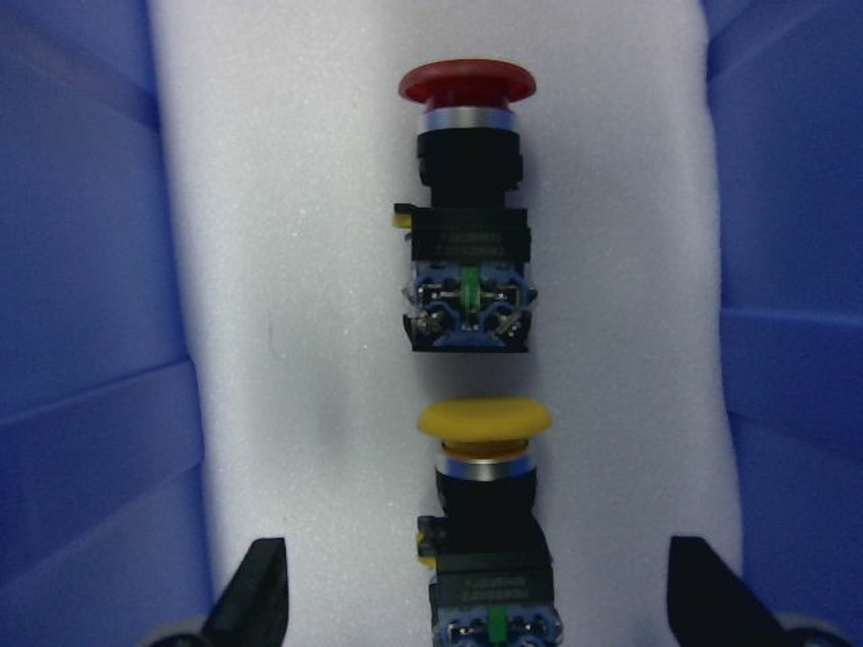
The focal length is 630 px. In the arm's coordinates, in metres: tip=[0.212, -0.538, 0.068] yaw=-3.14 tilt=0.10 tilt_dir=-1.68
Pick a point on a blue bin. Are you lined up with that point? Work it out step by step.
Blue bin: at (103, 542)
Going straight down, the gripper lands at: (478, 528)
Offset right in the image ≈ -0.090 m
Offset up in the image ≈ 0.008 m (as if seen from straight overhead; perspective puts the point's pixel below the landing spot)
Image right, in the arm's axes = (cos(yaw), sin(yaw)) = (cos(-3.14), sin(-3.14)) = (-1.000, -0.002)
Image up, in the arm's axes = (-sin(yaw), cos(yaw)) = (0.002, -1.000)
Move = offset right × image right + offset up × image up = -0.090 × (-1.000, -0.002) + 0.008 × (0.002, -1.000) = (0.090, -0.008) m
Target = tip + move = (0.212, -0.538) + (0.090, -0.008) = (0.302, -0.546) m
Length of the move = √(0.090² + (-0.008)²) = 0.090 m
Lined up (within 0.02 m)? 0.090 ≥ 0.02, so no
